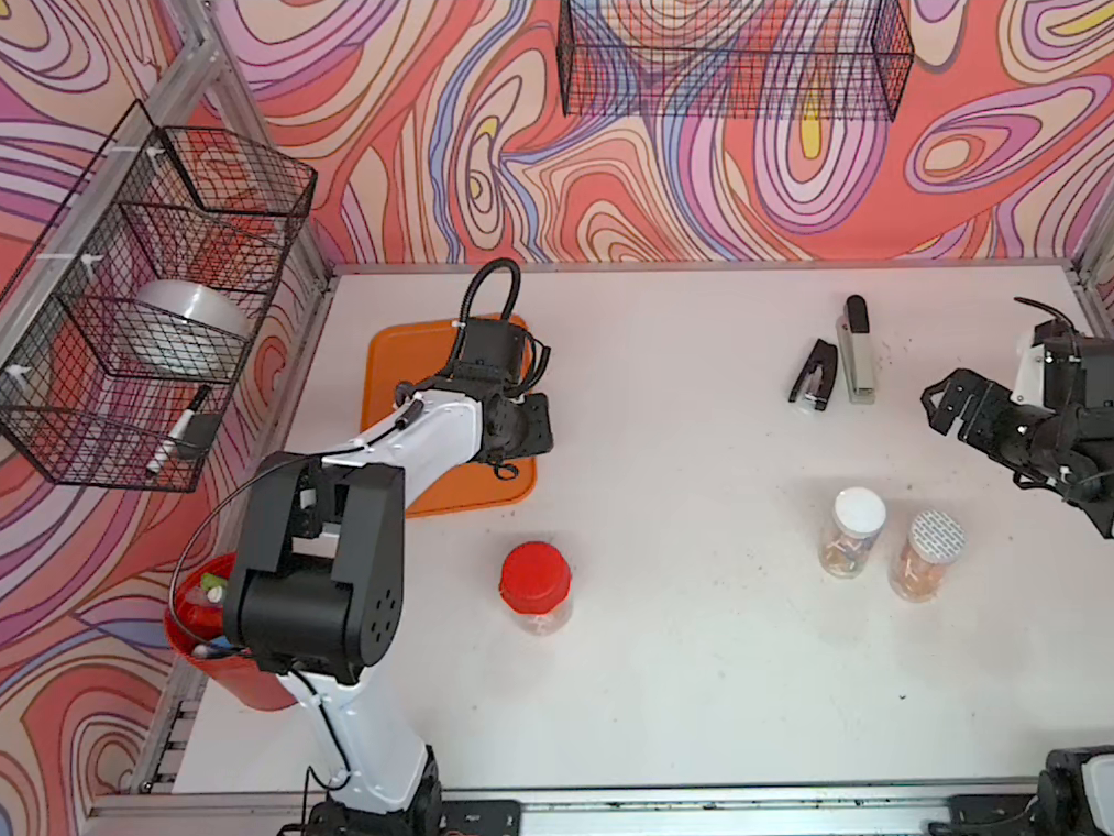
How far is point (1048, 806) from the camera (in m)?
0.680
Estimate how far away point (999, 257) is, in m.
1.266
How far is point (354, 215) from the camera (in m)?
1.186
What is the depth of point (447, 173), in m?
1.137
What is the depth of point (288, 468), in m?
0.512
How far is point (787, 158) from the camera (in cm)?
113.4
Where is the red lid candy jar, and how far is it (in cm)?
(533, 574), 82.2 cm
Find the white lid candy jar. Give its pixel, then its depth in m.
(861, 512), 0.843 m
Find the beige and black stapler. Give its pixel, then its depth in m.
(855, 327), 1.092 m
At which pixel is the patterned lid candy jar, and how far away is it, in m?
(936, 538), 0.821 m
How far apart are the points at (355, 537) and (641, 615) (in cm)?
46.2
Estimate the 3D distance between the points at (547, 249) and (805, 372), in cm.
44.5
